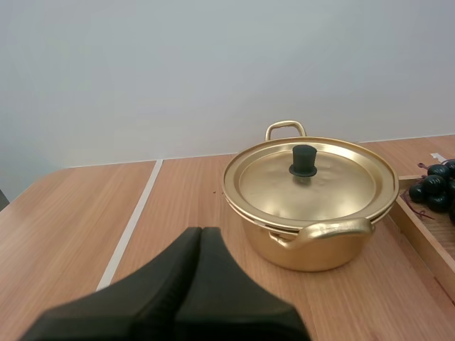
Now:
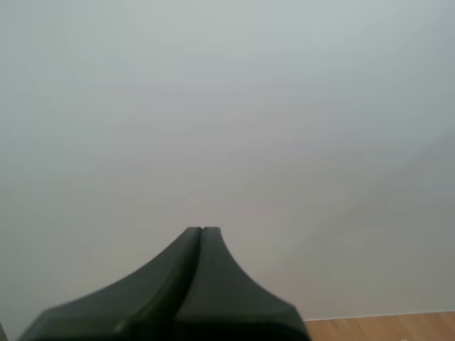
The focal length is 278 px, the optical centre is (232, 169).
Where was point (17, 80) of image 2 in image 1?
out of view
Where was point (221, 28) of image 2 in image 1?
out of view
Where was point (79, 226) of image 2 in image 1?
[32, 16]
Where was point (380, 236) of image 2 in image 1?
[423, 26]
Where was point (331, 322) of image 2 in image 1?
hidden
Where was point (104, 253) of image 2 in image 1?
[72, 60]
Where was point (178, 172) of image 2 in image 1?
out of view
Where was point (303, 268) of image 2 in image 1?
[318, 77]
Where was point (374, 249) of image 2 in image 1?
[412, 46]
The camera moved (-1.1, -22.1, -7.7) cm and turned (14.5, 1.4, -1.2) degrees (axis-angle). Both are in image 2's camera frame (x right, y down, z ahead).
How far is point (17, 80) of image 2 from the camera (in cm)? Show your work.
Same point in image 1: out of view, so can't triangulate
Depth by eye ≈ 40.1 cm
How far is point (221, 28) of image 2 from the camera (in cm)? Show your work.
Same point in image 1: out of view, so can't triangulate
Depth by eye ≈ 39.3 cm
